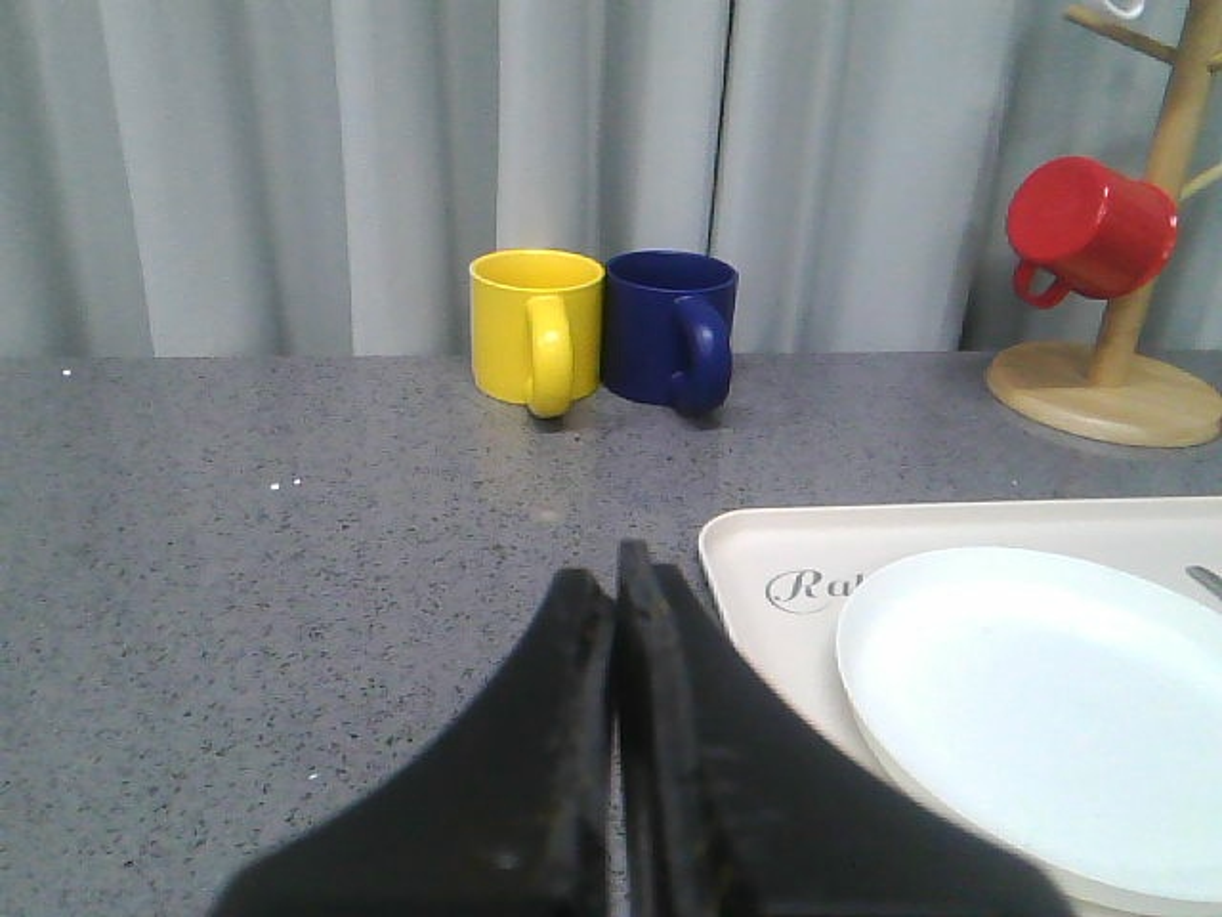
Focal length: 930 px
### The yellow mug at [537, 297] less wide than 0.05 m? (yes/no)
No.

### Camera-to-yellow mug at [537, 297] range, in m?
Approximately 0.575 m.

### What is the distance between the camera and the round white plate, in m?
Approximately 0.386 m.

